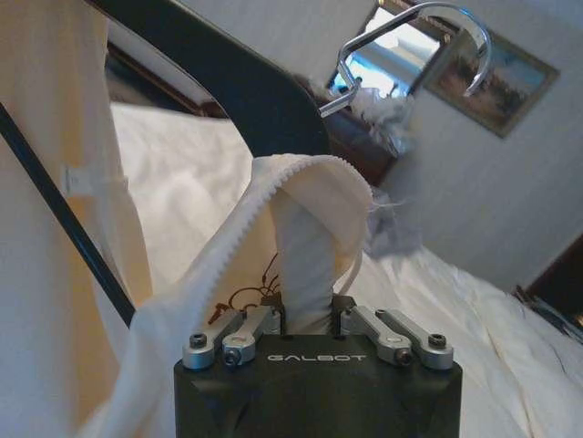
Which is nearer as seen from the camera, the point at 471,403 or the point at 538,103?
the point at 471,403

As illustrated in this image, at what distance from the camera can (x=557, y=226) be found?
2.982 m

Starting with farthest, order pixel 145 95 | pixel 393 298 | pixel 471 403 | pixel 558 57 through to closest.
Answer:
pixel 145 95, pixel 558 57, pixel 393 298, pixel 471 403

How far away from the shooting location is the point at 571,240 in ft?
9.732

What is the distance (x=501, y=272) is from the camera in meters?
3.185

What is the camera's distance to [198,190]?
629 millimetres

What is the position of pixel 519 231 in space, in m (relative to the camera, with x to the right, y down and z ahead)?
(2.026, 0.084, 3.083)

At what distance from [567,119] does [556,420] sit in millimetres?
3097

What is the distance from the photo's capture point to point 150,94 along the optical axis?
11.334 feet

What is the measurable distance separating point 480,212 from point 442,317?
2.724 metres

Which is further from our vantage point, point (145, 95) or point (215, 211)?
point (145, 95)

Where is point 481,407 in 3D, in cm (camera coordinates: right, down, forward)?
(29.9, 28.6, 54.4)

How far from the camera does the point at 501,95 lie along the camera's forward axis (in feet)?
9.635

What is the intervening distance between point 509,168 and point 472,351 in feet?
9.391

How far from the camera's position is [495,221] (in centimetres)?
312.9

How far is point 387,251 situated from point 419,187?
8.125ft

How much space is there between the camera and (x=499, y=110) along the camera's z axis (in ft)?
9.721

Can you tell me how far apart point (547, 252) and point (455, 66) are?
1780 mm

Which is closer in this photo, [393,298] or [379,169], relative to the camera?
[393,298]

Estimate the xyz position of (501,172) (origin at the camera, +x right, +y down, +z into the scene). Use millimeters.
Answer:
(1843, -427, 3046)

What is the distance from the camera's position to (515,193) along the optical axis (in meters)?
3.041

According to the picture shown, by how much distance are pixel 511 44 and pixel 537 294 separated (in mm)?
2066

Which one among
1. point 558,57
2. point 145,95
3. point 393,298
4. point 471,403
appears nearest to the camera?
point 471,403
